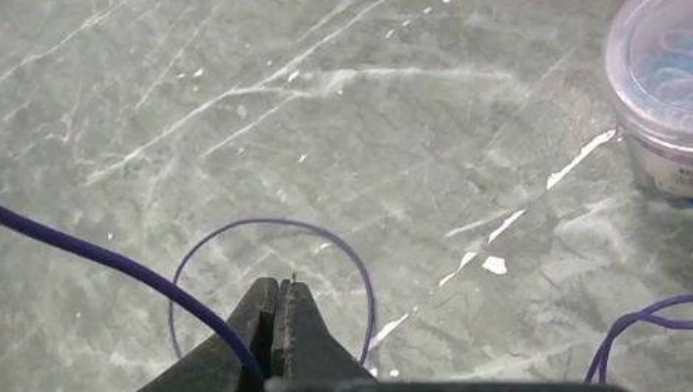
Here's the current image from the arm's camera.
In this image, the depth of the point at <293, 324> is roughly 4.4 in.
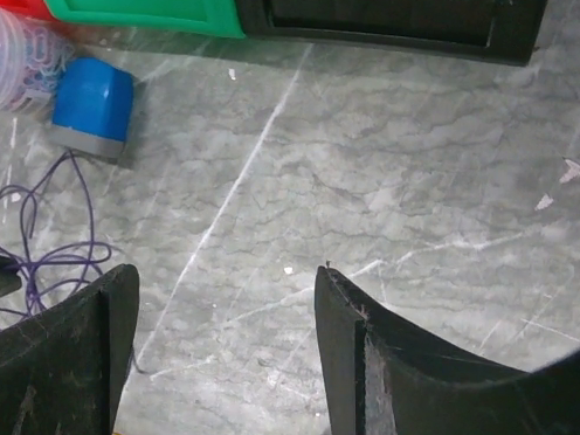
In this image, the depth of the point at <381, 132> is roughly 9.5 in.
